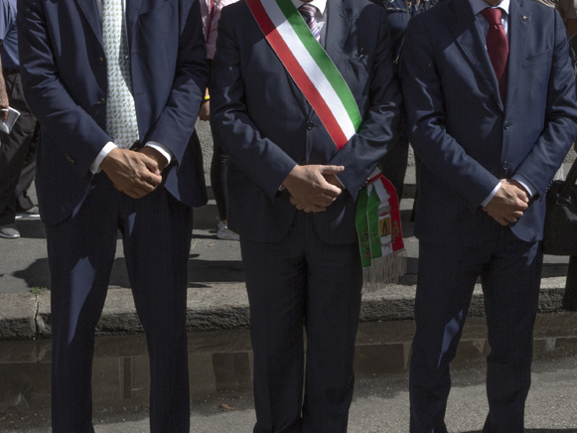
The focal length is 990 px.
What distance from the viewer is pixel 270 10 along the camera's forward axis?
330cm

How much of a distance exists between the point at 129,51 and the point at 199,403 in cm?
174

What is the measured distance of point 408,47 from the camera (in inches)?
131

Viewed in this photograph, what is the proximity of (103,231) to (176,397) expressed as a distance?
24.6 inches

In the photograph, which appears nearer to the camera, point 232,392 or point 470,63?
point 470,63

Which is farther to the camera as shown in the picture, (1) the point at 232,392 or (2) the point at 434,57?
(1) the point at 232,392

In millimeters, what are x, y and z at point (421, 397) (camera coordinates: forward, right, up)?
(3427, 456, -621)

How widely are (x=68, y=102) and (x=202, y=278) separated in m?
2.73

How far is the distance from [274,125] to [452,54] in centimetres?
63

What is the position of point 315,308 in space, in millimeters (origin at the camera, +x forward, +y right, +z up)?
(3372, 90, -311)

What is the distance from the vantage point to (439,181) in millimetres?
3336

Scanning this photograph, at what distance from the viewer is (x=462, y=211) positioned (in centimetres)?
331

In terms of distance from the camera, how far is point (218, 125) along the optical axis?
10.8 feet

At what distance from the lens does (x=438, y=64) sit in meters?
3.29

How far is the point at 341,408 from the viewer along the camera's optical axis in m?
3.43

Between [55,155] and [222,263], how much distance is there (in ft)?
9.62

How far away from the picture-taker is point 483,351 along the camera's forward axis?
498 centimetres

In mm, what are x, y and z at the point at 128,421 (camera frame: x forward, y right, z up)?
(4094, -661, -847)

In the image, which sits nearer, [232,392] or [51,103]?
[51,103]

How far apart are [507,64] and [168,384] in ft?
5.14

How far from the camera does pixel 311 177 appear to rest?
124 inches
